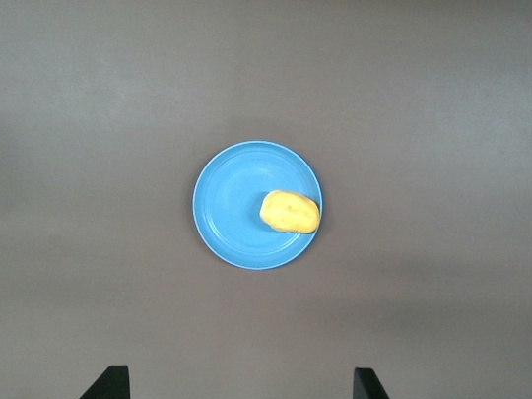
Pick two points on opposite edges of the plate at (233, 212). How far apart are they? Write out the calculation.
Physical size ≈ 20.0 cm
Edges: (257, 141), (257, 269)
Apparent size = 269 − 141 = 128 px
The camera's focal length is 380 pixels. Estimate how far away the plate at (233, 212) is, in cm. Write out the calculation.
Depth = focal length × physical size / apparent size = 380 × 20.0 / 128 = 59.4 cm
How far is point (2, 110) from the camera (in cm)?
58.2
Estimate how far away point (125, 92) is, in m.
0.577
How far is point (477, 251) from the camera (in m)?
0.624
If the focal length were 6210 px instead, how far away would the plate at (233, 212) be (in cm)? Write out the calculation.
Depth = focal length × physical size / apparent size = 6210 × 20.0 / 128 = 970.3 cm
